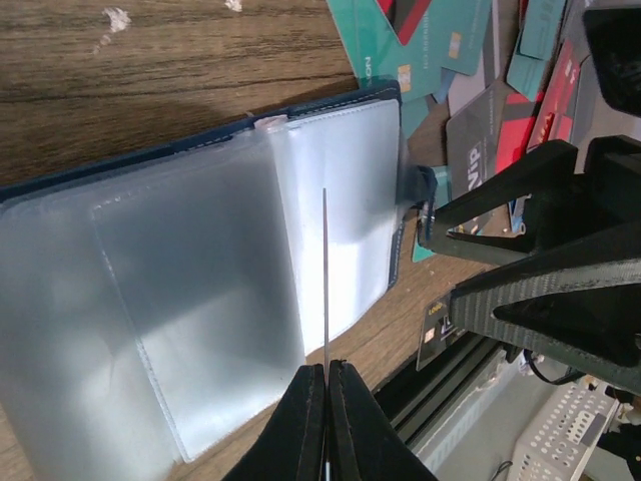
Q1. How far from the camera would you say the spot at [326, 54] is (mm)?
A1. 138 mm.

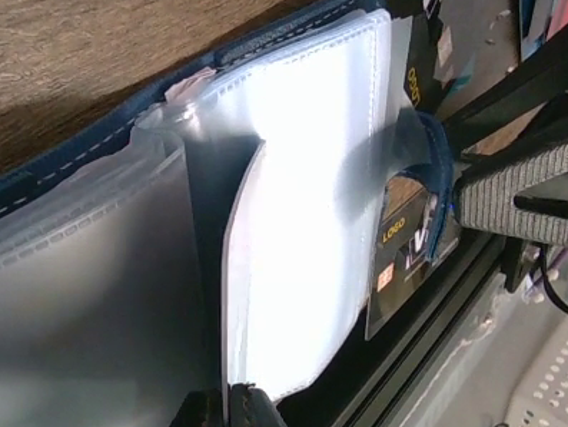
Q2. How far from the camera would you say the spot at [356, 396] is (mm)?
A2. 235 mm.

